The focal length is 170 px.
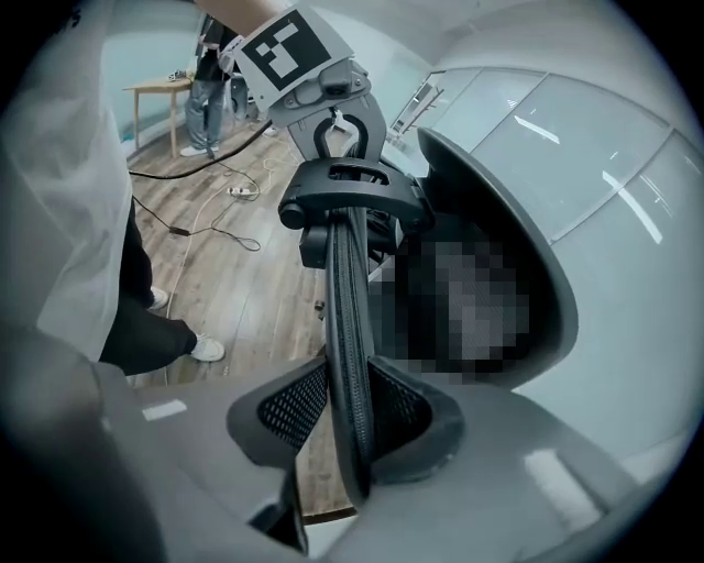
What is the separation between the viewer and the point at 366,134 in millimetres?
155

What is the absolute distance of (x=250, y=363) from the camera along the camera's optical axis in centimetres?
67.3

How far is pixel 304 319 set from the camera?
906 mm

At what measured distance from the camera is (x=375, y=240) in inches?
33.60

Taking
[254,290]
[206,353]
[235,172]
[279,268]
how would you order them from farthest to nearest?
[235,172] > [279,268] > [254,290] > [206,353]

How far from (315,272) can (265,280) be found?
0.321 metres

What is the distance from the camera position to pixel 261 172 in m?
1.288

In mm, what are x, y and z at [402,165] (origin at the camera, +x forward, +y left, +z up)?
(1175, -404, 932)

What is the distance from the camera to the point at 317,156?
16.7 centimetres

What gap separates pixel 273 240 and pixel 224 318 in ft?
1.903

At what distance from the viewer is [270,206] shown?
1161 millimetres

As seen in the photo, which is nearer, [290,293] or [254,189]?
[290,293]

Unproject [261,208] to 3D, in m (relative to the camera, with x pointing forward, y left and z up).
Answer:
(1.108, 0.686, 0.537)

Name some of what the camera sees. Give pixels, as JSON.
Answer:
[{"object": "black bracket", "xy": [352, 200]}]

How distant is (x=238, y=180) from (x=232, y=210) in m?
0.379

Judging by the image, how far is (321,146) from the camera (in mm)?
163

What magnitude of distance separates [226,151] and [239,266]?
1421 millimetres

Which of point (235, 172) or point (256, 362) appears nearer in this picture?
point (256, 362)
